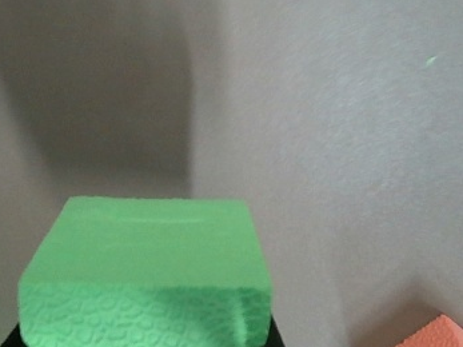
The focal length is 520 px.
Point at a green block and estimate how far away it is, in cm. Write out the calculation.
Pixel: (146, 294)
Endpoints: (22, 329), (267, 329)
Span in pixels = 267 - 22 = 245 px
True span: about 5.8 cm
Depth = focal length * true span / span in pixels = 520 * 5.8 / 245 = 12.3 cm
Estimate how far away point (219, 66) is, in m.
0.217
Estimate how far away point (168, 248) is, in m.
0.137
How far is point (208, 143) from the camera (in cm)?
23.1
